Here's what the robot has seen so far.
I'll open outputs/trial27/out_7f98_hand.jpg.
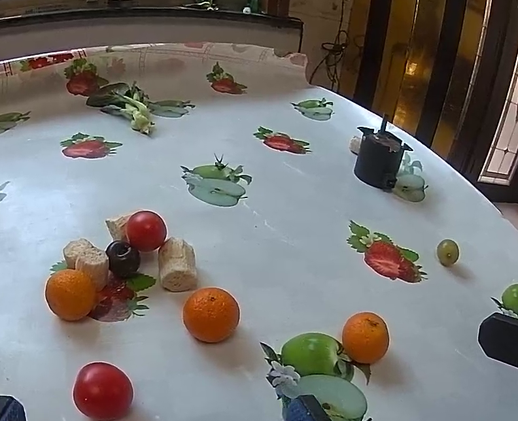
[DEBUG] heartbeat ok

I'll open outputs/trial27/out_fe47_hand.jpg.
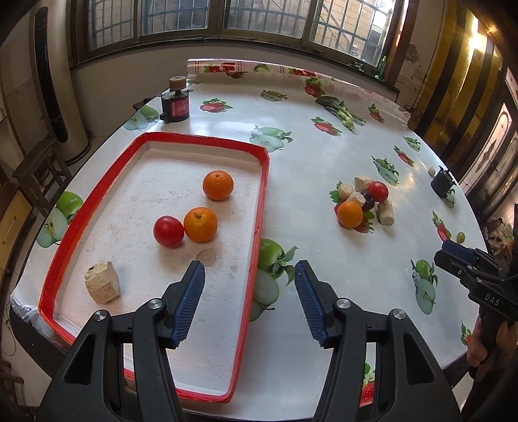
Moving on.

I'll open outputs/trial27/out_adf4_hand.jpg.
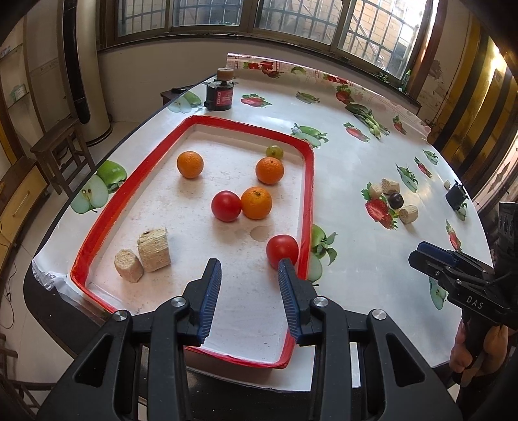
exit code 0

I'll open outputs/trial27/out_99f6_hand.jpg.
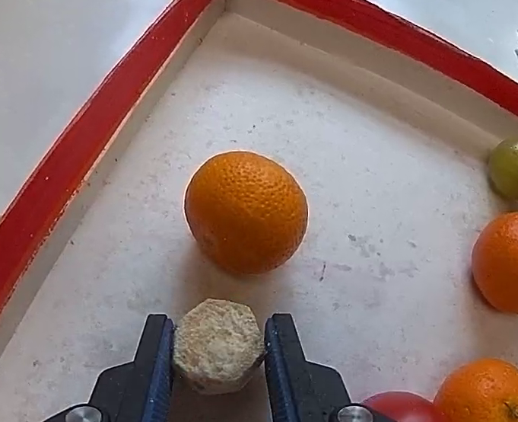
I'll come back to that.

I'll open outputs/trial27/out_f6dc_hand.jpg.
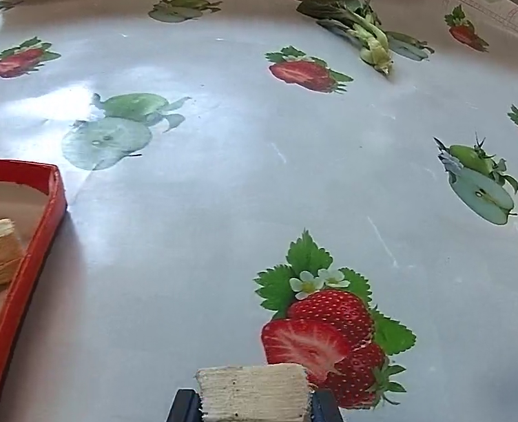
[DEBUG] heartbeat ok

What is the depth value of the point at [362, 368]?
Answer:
176 millimetres
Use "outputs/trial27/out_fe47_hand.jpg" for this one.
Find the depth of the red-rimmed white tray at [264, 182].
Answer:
239 millimetres
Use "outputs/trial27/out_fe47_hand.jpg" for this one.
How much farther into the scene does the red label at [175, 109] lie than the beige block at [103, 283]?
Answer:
206 millimetres
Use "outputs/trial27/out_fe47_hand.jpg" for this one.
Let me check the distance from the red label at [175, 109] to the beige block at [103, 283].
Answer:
334 millimetres
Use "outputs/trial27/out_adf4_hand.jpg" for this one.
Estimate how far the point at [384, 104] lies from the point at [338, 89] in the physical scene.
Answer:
201 millimetres
